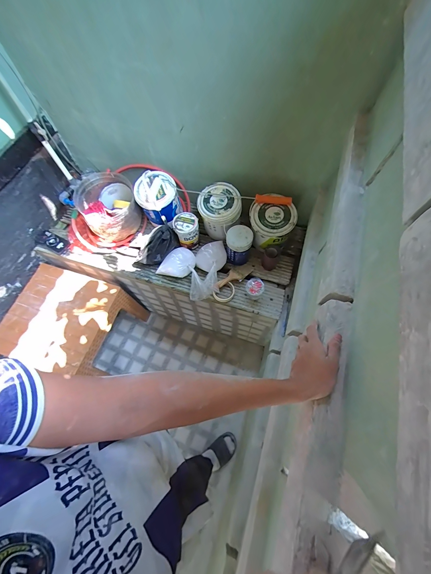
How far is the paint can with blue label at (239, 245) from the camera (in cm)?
106.5
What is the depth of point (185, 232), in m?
1.064
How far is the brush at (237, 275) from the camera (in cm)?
108.8
